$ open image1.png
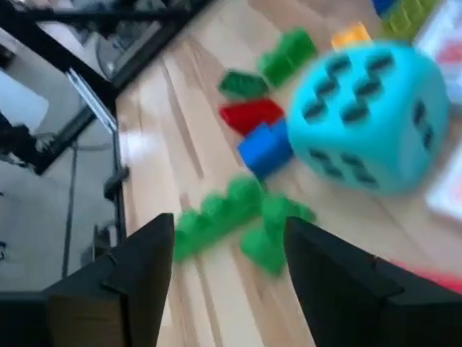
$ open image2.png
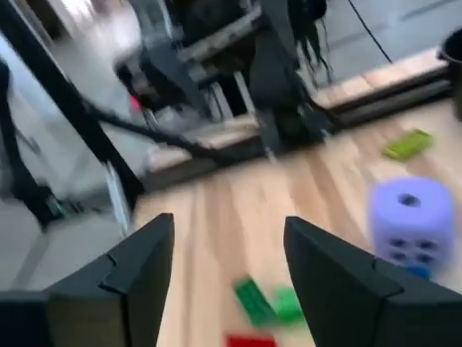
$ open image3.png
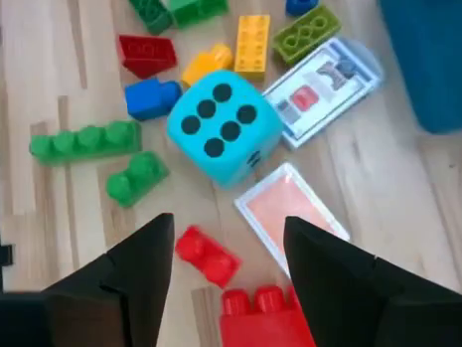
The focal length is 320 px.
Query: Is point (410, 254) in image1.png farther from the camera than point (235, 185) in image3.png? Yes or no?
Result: No.
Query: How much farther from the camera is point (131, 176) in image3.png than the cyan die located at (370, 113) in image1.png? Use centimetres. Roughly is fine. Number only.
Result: 12
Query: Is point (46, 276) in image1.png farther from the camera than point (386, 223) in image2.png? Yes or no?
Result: Yes.
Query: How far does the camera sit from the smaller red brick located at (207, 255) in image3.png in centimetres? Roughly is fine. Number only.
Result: 31
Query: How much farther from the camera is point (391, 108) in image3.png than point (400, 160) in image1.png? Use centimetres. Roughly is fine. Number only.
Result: 12
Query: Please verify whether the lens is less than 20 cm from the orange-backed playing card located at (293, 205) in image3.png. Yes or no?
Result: No.
